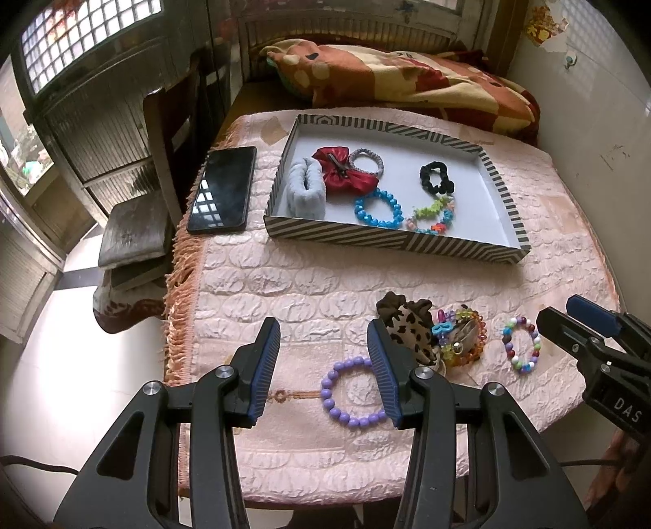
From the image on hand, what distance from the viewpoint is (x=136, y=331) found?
37.54 inches

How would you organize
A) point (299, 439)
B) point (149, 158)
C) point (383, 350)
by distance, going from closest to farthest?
1. point (383, 350)
2. point (299, 439)
3. point (149, 158)

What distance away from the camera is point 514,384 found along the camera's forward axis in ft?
0.63

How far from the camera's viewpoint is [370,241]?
25.5 cm

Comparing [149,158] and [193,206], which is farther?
[149,158]

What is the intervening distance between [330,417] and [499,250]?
0.831ft

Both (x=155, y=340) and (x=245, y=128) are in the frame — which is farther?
(x=155, y=340)

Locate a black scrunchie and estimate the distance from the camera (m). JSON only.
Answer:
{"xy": [436, 178], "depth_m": 0.331}

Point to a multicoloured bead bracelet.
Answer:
(521, 345)

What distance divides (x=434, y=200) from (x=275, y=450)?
1.118ft

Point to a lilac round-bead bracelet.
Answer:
[349,390]

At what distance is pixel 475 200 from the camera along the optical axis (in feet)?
1.04

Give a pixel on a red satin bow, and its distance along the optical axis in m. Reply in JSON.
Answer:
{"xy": [346, 173], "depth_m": 0.296}

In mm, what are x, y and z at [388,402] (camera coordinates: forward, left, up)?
(77, -23, -48)

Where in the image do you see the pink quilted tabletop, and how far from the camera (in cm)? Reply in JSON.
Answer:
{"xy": [309, 285], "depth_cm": 24.4}

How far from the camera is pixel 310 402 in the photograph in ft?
0.62

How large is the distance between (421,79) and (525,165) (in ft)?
0.99

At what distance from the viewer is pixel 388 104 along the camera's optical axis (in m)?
0.39

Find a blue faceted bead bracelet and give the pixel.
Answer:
[378, 207]

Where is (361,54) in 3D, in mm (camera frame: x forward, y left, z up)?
(358, -76, 414)

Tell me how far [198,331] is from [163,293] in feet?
1.87

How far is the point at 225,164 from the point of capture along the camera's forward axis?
317 millimetres

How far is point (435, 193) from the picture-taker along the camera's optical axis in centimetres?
31.3
